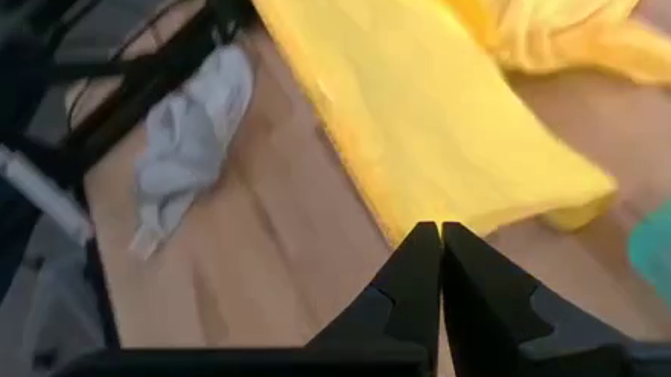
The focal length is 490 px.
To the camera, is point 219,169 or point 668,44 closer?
point 668,44

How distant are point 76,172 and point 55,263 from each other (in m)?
1.29

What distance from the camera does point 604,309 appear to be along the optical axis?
34.4cm

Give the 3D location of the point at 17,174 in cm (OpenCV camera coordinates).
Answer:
(-38.7, -1.9, 65.5)

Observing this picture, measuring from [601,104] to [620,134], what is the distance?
3.2 centimetres

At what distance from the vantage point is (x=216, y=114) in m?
0.58

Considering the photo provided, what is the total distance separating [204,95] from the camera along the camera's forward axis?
591mm

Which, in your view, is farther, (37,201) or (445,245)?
(37,201)

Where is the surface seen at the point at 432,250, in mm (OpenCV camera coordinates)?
(18, 11, 88)

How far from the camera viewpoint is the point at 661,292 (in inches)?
12.93

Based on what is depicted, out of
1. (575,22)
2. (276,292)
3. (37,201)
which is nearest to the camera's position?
(575,22)

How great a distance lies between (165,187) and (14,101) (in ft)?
0.73

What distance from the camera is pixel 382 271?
0.08 metres

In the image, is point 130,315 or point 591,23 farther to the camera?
point 130,315

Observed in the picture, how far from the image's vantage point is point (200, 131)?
579mm

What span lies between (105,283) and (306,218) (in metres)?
0.28

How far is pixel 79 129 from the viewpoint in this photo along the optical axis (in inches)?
28.93

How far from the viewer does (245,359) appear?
0.120ft

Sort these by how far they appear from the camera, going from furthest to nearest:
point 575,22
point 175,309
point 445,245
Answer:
1. point 175,309
2. point 575,22
3. point 445,245

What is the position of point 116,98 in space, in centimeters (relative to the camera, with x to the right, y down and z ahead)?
(-30.3, -12.7, 72.2)

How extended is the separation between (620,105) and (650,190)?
0.08m

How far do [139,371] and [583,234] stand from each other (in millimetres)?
390

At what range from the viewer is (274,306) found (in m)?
0.49
